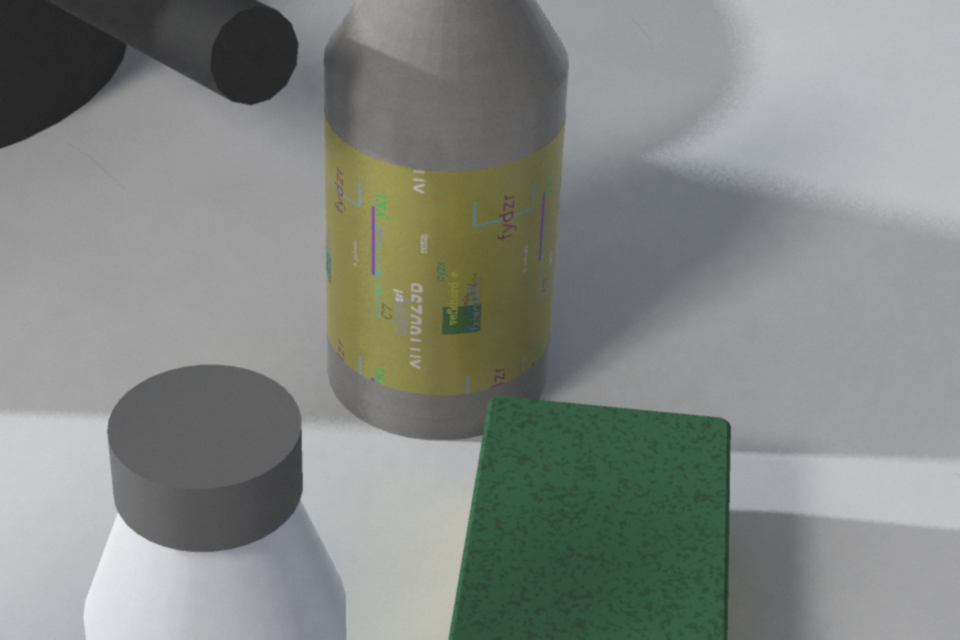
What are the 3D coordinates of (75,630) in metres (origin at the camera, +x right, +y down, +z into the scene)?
(-0.091, 0.070, 0.453)

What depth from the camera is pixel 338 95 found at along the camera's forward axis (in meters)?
0.465

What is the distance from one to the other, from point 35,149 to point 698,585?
283 millimetres

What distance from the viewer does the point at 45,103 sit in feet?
2.022

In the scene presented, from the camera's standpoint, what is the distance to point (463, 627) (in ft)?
1.352

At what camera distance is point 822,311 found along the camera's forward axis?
0.560 m

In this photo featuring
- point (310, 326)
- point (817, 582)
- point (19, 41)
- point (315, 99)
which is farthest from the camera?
point (315, 99)

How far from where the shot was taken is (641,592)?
16.62 inches

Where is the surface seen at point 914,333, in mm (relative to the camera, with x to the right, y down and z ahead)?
(120, 4, 554)

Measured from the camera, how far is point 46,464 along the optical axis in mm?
498

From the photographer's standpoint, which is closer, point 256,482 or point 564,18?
point 256,482

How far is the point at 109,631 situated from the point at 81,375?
0.695 ft

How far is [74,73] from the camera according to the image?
62.3cm

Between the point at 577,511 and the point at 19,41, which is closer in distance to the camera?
the point at 577,511

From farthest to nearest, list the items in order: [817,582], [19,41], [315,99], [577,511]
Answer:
[315,99], [19,41], [817,582], [577,511]

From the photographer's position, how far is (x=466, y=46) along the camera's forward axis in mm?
452

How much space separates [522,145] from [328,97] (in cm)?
4.8

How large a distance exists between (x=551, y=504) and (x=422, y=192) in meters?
0.079

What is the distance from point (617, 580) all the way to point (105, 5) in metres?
0.177

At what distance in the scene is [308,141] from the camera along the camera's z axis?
0.621 metres

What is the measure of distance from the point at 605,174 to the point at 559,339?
0.085 metres

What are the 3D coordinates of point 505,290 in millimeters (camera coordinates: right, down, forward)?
(6, -7, 487)

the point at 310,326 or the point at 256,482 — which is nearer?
the point at 256,482
